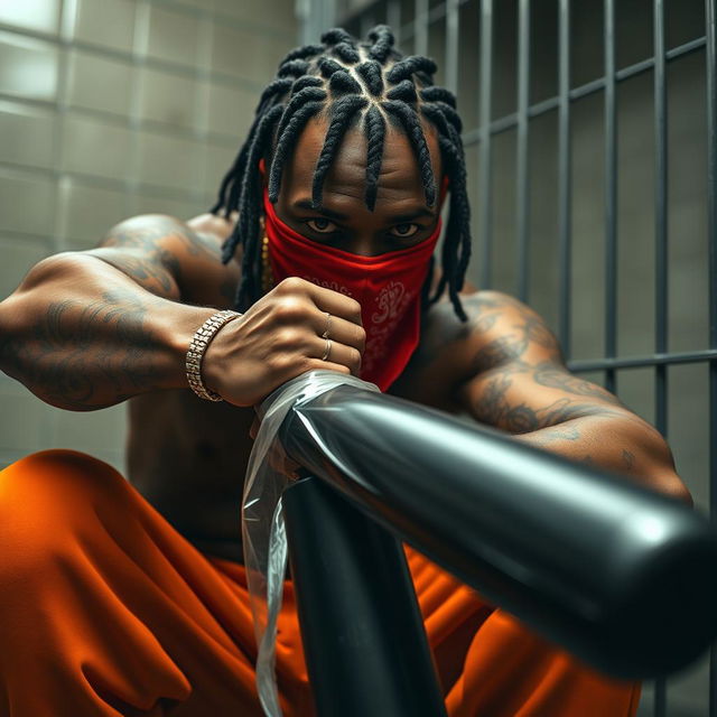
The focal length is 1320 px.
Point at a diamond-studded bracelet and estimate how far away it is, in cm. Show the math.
Location: (201, 348)
Edges: (195, 392), (217, 312)
Size in the image = √((217 - 195)² + (392 - 312)²) = 83 px
True size ≈ 7.2 cm
Depth = focal length · true size / size in the image = 1320 · 7.2 / 83 = 114.5 cm
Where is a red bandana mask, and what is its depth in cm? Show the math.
Location: (363, 286)
Edges: (264, 210), (417, 335)
Size in the image = √((417 - 264)² + (335 - 210)²) = 198 px
True size ≈ 20.1 cm
Depth = focal length · true size / size in the image = 1320 · 20.1 / 198 = 134.0 cm
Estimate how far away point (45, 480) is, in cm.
119.4
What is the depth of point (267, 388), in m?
1.059
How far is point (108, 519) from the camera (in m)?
1.223
